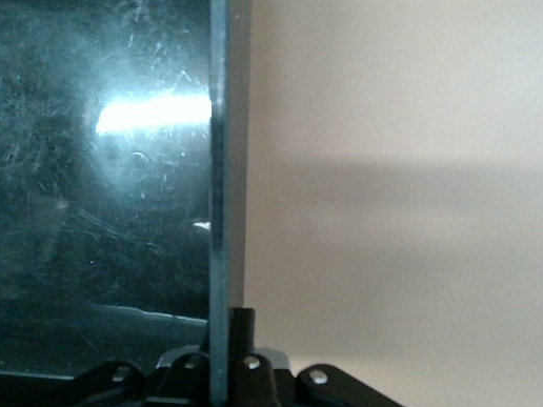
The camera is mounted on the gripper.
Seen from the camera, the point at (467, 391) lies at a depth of 32 cm.
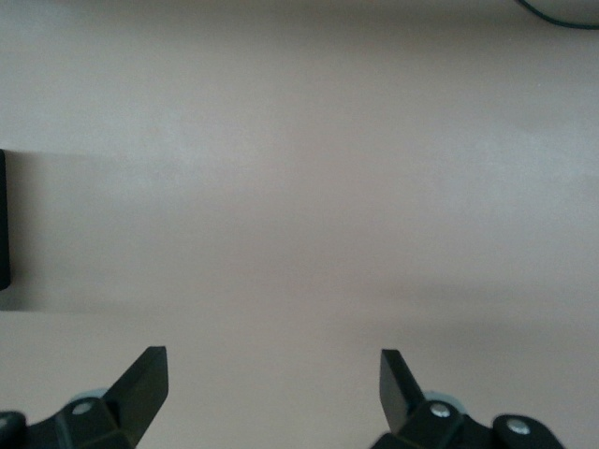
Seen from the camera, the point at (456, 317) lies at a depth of 57 cm.
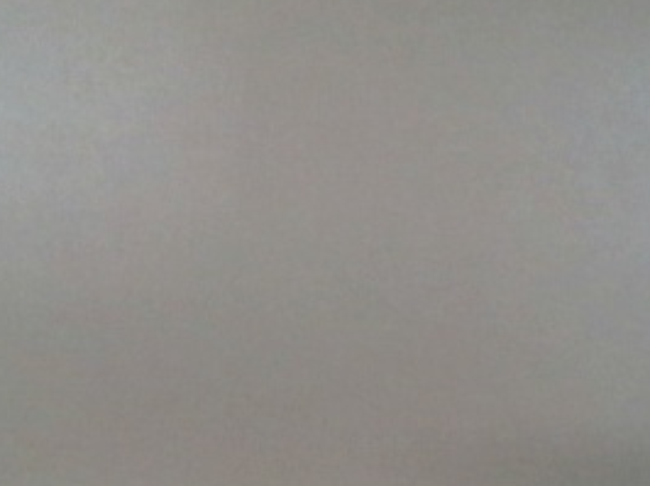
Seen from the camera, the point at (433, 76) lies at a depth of 56 cm.
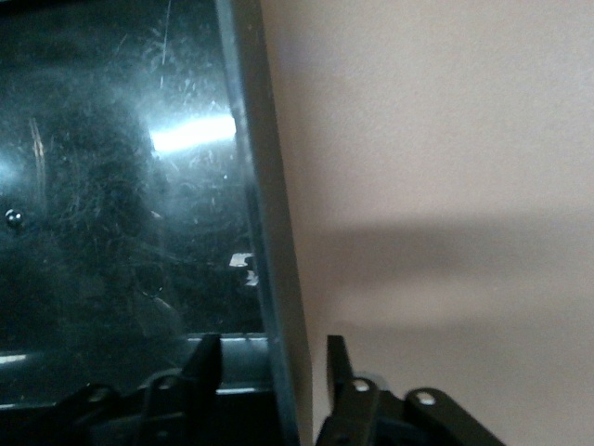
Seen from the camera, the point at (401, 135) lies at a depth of 17 cm.
